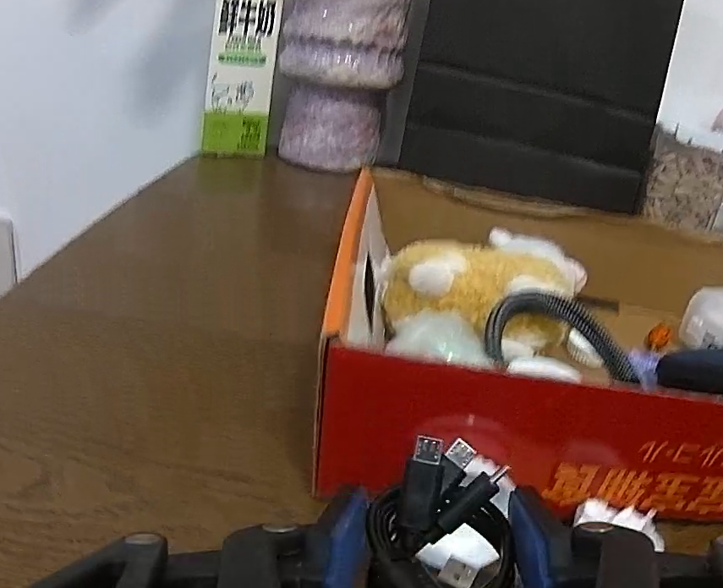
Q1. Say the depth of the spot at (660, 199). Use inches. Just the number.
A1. 24.9

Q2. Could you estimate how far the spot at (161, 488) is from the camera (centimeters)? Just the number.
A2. 23.4

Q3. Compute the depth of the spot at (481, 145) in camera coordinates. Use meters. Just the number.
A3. 0.631

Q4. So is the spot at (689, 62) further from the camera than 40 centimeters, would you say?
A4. yes

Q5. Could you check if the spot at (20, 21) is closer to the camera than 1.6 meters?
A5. yes

